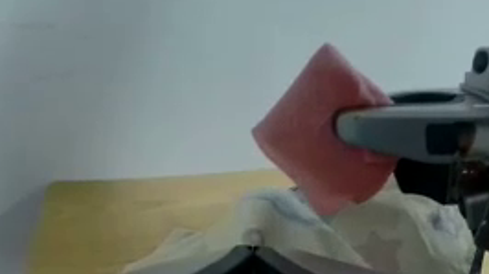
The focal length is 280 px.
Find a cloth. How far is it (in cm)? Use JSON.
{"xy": [318, 124], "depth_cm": 19.0}
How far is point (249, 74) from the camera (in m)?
0.518
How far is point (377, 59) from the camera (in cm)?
67.7
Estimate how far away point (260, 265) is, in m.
0.097
